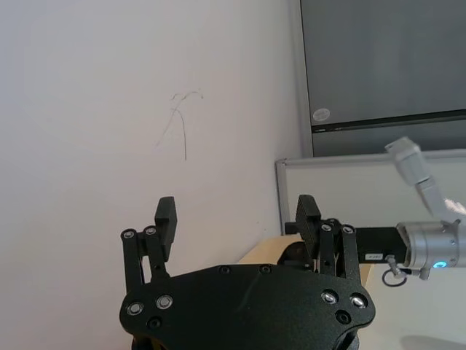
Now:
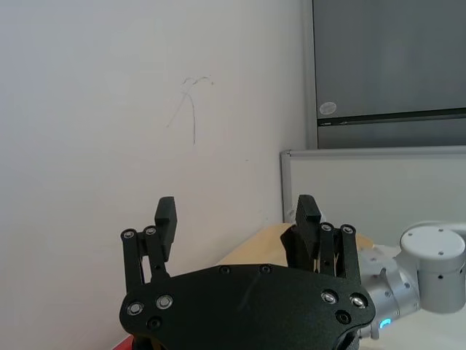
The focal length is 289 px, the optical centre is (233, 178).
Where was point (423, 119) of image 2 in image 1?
[418, 122]
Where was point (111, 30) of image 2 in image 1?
[93, 50]
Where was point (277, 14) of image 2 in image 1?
[266, 23]
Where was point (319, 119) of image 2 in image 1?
[313, 126]
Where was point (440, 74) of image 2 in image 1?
[432, 76]
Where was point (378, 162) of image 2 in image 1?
[375, 169]
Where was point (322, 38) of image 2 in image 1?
[312, 45]
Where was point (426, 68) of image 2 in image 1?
[418, 72]
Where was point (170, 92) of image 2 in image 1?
[158, 109]
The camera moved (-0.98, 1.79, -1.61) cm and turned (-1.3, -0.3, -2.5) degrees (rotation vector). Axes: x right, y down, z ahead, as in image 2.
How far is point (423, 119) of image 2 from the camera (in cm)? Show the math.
Match in image 1: (418, 122)
Lens distortion: small
Corrected for the turn = (418, 122) rotated by (1.3, 0.3, 2.5) degrees = (423, 123)
Shift in y = 123 − 119 = 4 px, too small to triangulate
Estimated depth ≈ 96.8 cm
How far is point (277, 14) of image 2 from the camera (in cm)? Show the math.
Match in image 1: (266, 23)
Lens distortion: small
Corrected for the turn = (266, 23) rotated by (1.3, 0.3, 2.5) degrees = (275, 16)
Shift in x = 275 − 277 = -2 px, too small to triangulate
Estimated depth ≈ 91.3 cm
